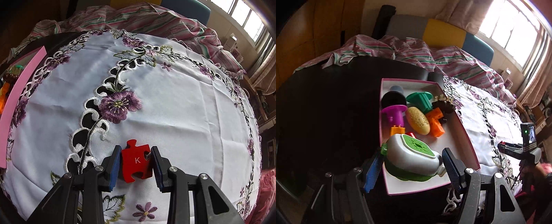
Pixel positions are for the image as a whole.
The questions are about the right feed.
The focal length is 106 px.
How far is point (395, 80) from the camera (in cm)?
30.7
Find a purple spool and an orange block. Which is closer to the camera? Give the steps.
Purple spool: at (394, 115), depth ≈ 20.9 cm
Orange block: at (435, 121), depth ≈ 23.8 cm
Compare the depths: 20.9 < 23.8
Closer: purple spool
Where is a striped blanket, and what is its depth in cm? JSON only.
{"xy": [414, 51], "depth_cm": 60.3}
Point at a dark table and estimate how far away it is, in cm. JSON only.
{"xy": [328, 111], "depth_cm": 21.6}
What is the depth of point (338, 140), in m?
0.183
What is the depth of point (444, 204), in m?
0.151
